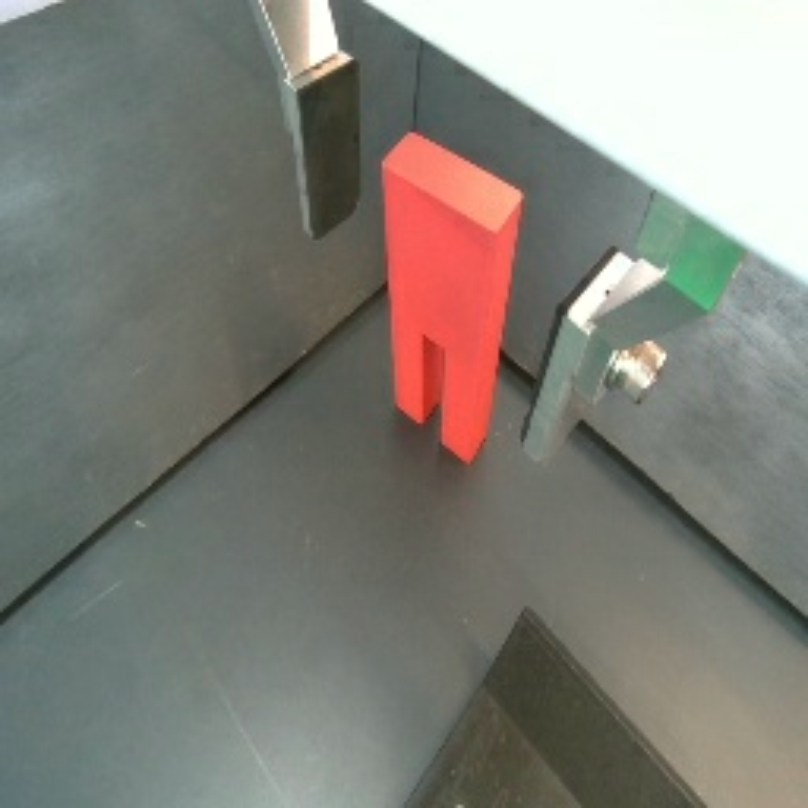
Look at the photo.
Query: Estimate the actual length of the block. In meters, please.
Result: 0.148
Query: From this vantage point, how far off is the block? In meters, please.
Result: 0.227
